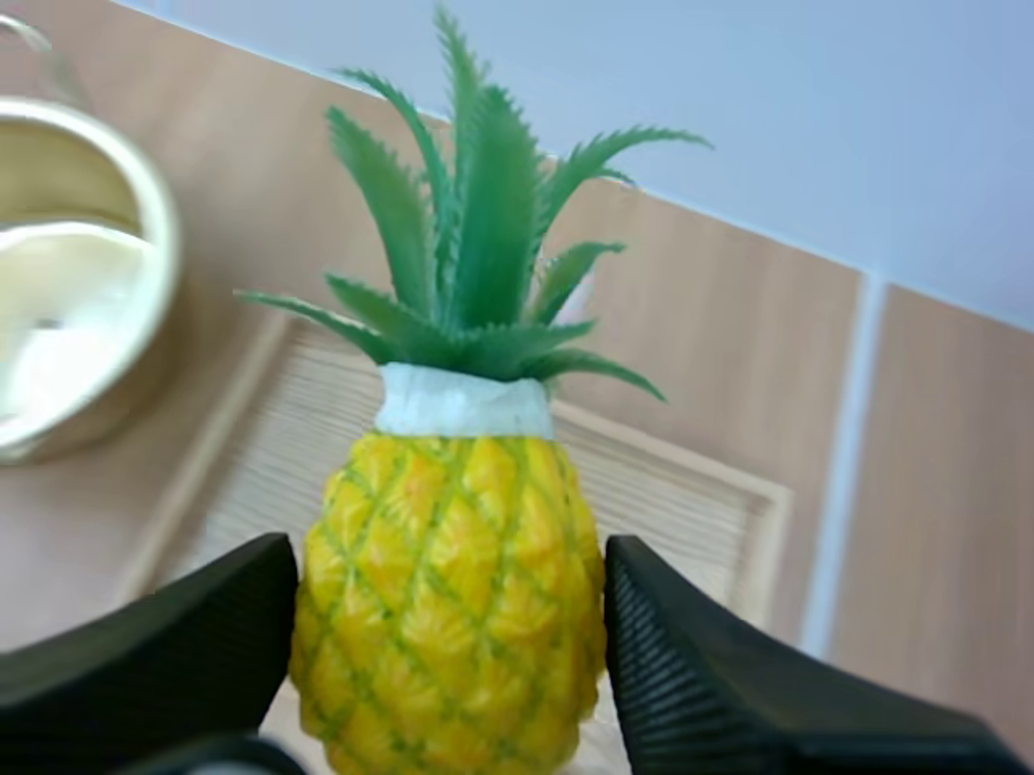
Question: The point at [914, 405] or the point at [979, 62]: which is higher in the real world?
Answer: point at [979, 62]

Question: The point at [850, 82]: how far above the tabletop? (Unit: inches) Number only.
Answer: 4.1

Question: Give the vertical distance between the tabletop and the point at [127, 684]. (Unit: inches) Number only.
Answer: 8.4

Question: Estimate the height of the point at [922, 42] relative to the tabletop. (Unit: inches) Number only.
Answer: 5.1

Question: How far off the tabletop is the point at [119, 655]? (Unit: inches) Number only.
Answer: 8.5

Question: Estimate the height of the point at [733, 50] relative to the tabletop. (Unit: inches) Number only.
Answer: 4.0

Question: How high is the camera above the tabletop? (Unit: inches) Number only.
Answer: 11.7

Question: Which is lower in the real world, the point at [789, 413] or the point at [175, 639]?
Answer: point at [789, 413]

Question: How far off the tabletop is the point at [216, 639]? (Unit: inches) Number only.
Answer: 7.7

